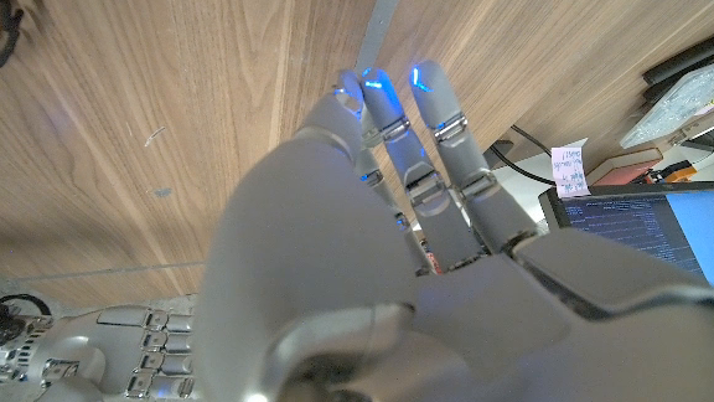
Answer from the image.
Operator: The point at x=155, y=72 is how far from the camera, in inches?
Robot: 9.7 in
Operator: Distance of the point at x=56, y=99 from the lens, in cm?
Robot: 24.8 cm
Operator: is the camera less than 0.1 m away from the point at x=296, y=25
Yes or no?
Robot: no
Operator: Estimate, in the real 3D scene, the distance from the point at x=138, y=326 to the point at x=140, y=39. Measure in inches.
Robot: 11.2 in
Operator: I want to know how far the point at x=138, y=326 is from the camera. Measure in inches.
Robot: 12.8 in
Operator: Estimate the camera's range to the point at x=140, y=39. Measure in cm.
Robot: 22.2 cm
